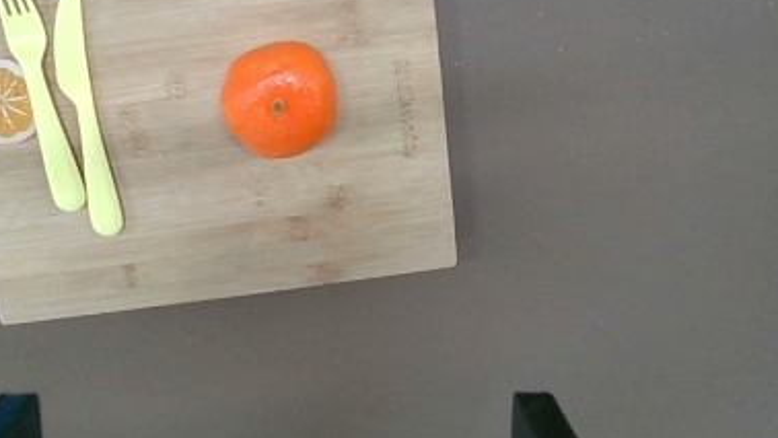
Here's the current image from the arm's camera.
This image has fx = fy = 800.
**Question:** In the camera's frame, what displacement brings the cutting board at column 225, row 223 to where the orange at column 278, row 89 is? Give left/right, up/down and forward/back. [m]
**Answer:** 0.042 meters to the right, 0.091 meters up, 0.073 meters back

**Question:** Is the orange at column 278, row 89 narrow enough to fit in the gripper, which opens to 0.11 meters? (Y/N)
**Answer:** Y

